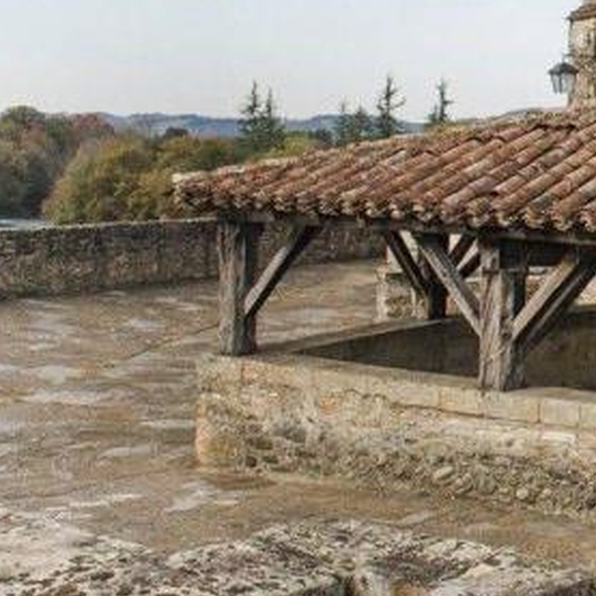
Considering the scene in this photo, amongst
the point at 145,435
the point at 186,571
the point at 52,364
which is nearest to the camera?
the point at 186,571

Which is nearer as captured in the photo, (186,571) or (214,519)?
(186,571)

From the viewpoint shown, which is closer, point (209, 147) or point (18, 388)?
point (18, 388)

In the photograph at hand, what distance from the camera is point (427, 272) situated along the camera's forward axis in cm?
1123

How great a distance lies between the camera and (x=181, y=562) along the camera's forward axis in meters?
3.53

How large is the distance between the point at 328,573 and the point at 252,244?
637cm

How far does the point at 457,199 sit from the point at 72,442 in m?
3.57

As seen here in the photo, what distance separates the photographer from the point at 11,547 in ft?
12.1

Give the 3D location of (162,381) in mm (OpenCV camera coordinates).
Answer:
(-1185, 731, 12823)

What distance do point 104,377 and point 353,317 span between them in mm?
4634

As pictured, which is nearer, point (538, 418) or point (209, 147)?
point (538, 418)

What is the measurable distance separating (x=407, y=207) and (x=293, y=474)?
1938mm

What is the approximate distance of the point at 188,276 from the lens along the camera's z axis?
2073 centimetres

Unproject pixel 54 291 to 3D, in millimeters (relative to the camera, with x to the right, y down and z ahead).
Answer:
(-3147, -91, 18946)

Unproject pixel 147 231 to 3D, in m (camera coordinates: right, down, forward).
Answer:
(-2.09, -0.93, 20.17)

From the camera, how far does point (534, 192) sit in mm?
8113

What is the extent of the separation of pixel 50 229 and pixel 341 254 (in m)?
6.07

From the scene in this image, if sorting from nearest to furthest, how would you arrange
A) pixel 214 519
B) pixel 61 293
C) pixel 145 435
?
pixel 214 519 → pixel 145 435 → pixel 61 293

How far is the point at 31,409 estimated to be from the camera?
11.5m

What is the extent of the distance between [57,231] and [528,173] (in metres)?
11.4

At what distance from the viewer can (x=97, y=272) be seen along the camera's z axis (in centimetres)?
1954

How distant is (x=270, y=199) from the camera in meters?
9.17

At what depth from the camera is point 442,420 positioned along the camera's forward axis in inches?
335
